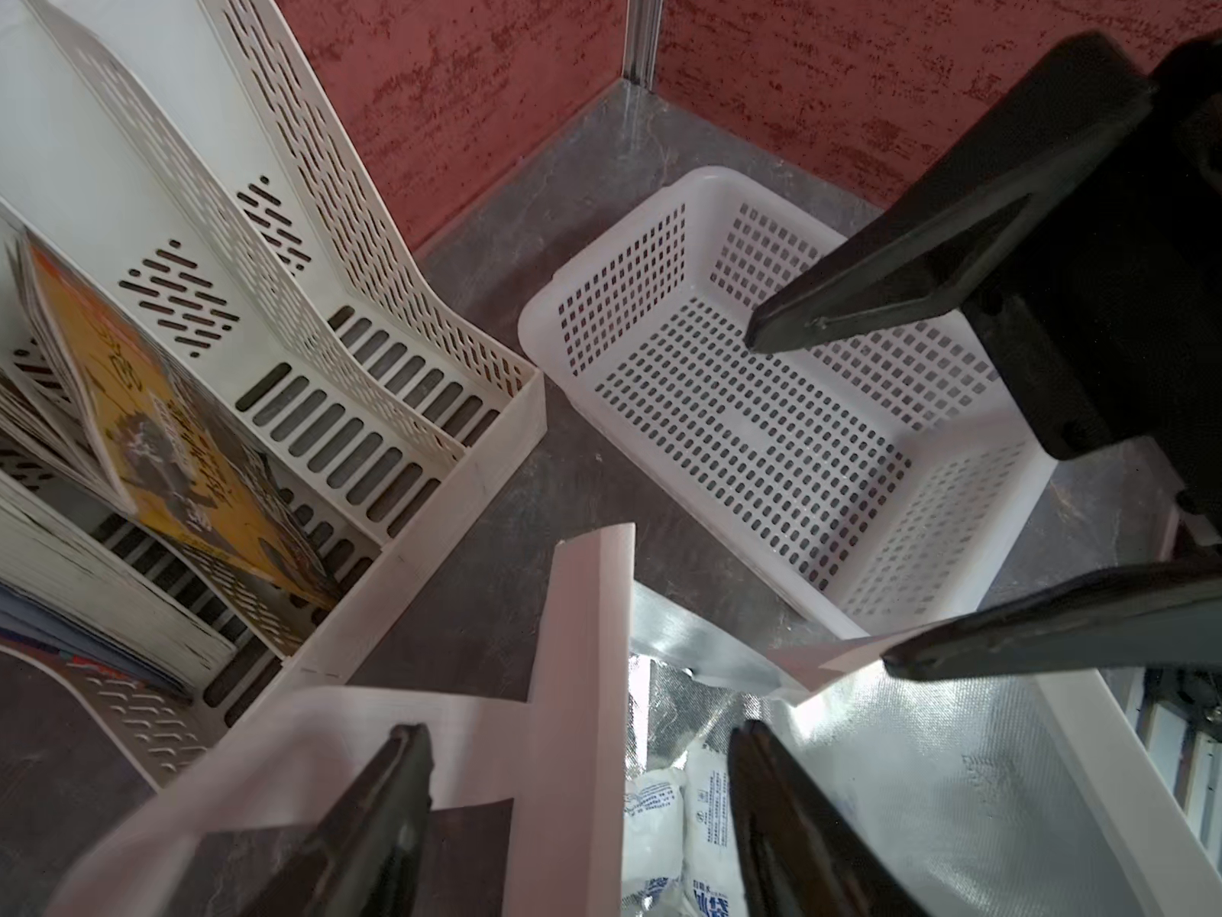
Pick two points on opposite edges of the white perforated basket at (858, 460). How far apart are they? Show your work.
Real size: about 35.4 cm
Edges: (616, 224), (996, 569)
Size in the image = sqrt((996 - 616)^2 + (569 - 224)^2) = 513 px
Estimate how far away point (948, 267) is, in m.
0.136
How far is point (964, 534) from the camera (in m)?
0.344
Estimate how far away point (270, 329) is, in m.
0.468
